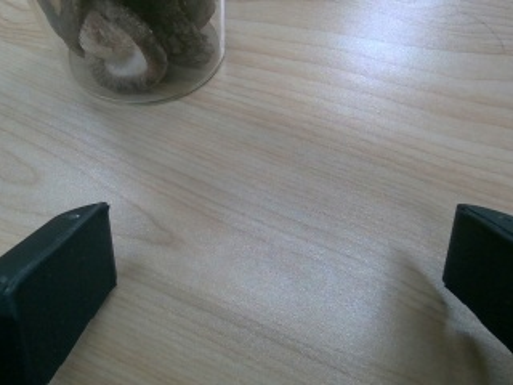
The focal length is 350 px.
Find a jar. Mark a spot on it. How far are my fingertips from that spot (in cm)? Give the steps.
Where the fingertips would meet: at (277, 212), depth ≈ 11.2 cm
Jar: at (140, 47), depth ≈ 11.0 cm
Forward = object depth − fingertip depth = 11.0 − 11.2 = -0.2 cm
Right of the fingertips ≈ -4.4 cm
Down from the fingertips ≈ -5.3 cm
Total distance = √(forward² + right² + down²) = √((-0.2)² + (-4.4)² + (-5.3)²) = 6.9 cm
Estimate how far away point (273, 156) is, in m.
0.12
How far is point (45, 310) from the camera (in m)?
0.06
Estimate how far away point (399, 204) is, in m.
0.11
